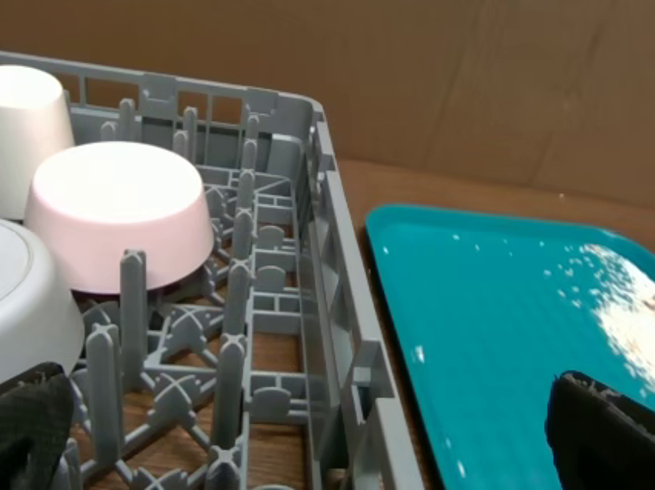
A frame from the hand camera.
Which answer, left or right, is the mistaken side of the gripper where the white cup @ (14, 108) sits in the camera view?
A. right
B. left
A.
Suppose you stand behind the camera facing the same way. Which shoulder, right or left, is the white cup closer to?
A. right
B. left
B.
